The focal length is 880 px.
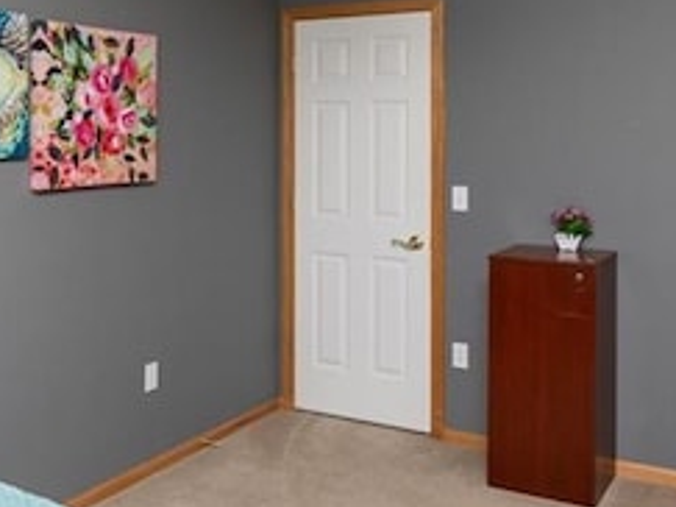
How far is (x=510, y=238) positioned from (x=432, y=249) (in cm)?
37

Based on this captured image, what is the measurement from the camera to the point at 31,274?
3047 mm

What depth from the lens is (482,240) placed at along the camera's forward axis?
4139mm

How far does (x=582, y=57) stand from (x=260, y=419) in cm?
227

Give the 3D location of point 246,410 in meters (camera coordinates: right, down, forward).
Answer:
(-0.47, 0.77, 4.36)

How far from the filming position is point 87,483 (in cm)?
331

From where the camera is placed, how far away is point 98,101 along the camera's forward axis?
10.6ft

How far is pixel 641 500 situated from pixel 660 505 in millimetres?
77

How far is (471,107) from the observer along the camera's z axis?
411 centimetres

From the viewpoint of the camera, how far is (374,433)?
4336 millimetres

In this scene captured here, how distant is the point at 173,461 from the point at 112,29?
184 centimetres

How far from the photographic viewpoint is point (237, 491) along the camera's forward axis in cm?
354

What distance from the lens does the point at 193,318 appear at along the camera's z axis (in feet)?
12.9

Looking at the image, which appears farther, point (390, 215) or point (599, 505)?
point (390, 215)

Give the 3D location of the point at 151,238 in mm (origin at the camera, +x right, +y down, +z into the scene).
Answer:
(-790, -67, 3620)

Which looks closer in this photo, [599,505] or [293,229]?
[599,505]

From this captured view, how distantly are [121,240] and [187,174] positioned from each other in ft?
1.72

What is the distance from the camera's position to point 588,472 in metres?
3.54

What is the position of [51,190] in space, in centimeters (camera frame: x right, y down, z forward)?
(-105, -23, 309)

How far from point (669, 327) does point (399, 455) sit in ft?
4.14
